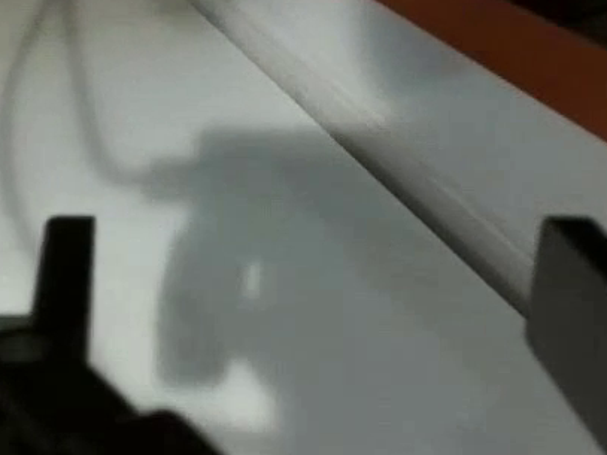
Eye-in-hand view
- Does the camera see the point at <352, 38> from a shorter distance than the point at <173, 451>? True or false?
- false
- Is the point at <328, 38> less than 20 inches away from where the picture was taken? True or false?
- false
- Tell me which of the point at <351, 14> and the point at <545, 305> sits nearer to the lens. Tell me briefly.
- Looks like the point at <545, 305>.
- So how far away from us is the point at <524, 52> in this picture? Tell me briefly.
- 23.5 inches from the camera.
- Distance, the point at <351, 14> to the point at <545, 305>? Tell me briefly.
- Close to 20.1 inches.
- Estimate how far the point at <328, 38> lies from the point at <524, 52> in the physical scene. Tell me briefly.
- Somewhere around 4.3 inches.
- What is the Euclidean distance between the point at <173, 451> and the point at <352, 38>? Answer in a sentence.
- I'd say 21.8 inches.
